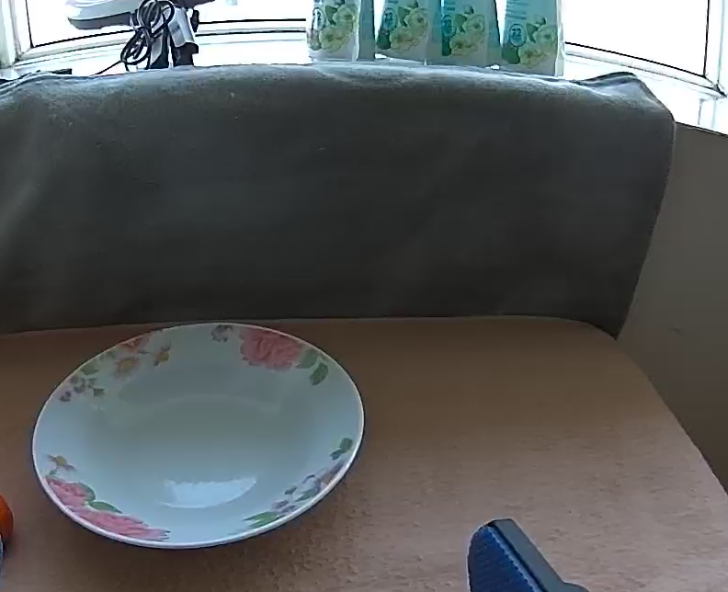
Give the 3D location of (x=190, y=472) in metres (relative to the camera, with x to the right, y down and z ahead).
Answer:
(-0.091, 0.095, 0.282)

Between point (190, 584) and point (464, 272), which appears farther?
point (464, 272)

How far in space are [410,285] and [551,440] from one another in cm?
14.7

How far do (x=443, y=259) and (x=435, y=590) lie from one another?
229mm

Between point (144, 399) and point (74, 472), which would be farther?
point (144, 399)

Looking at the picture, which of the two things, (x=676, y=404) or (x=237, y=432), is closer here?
(x=237, y=432)

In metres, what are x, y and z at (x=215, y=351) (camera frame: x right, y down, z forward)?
(-0.095, 0.035, 0.354)

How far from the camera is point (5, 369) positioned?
1.141ft

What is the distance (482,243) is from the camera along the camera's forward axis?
39.5 cm

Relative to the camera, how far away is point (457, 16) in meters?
0.493

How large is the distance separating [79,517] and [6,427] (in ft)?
0.427

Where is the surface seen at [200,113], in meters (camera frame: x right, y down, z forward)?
(-0.094, -0.113, 0.322)

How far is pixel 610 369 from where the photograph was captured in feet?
1.301

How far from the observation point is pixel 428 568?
24.5cm

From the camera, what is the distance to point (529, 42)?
502 mm

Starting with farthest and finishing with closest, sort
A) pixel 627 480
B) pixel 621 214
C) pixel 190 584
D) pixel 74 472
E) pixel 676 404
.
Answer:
pixel 676 404
pixel 621 214
pixel 627 480
pixel 74 472
pixel 190 584

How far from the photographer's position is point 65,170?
0.313 m

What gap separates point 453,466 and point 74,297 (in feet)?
0.896

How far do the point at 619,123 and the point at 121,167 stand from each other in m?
0.337

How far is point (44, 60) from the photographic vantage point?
93.1 cm

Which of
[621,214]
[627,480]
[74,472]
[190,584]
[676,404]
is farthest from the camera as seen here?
[676,404]

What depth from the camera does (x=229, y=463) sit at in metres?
0.291

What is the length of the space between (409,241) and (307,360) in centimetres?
11.1
